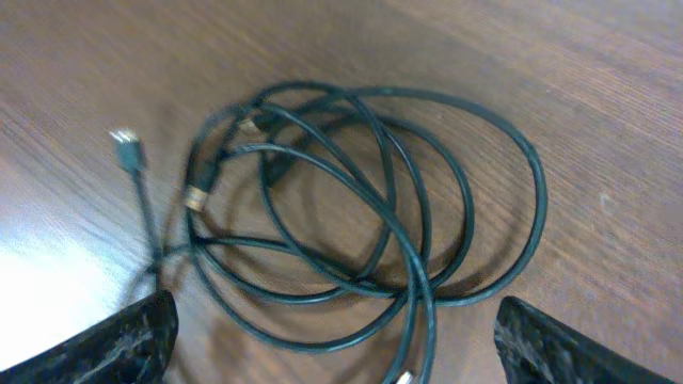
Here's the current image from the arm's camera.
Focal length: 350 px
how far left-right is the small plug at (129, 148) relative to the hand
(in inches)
left 5.4
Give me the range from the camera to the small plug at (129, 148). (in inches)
8.8
